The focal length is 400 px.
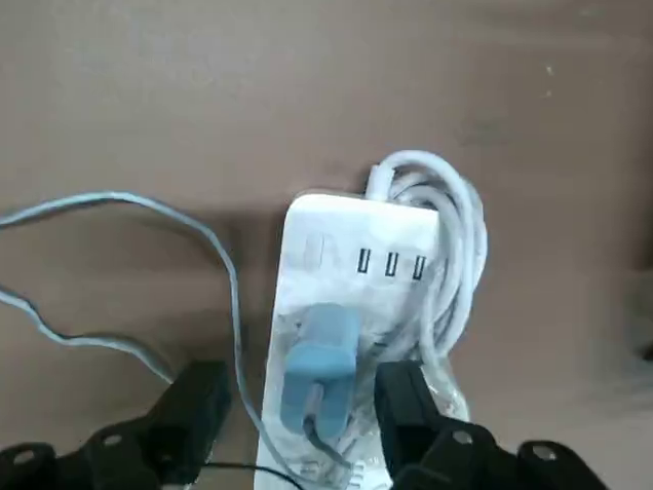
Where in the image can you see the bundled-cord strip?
(344, 256)

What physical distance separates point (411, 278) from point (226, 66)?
5.29 inches

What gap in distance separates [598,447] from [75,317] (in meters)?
0.409

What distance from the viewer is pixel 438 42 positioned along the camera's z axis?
8.35 inches

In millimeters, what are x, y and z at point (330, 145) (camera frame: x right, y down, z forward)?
(2, -53, 210)

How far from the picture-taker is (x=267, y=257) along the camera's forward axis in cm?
21.6

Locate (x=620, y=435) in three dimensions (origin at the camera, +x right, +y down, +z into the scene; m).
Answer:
(0.257, 0.166, 0.340)

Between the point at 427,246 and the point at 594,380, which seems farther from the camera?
the point at 594,380

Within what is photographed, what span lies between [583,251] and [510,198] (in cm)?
7.8

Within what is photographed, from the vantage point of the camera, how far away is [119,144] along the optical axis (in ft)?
0.604

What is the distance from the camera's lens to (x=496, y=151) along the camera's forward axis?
0.781 feet

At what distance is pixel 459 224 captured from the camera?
18.3 cm

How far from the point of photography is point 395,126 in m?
0.217

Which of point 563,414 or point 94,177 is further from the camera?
point 563,414

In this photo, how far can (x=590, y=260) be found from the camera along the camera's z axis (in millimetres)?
280

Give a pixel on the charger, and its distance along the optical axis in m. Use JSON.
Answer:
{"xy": [320, 371], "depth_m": 0.155}

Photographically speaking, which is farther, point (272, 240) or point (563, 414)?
point (563, 414)

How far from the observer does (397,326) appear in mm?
194

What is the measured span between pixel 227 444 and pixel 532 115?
27.1cm
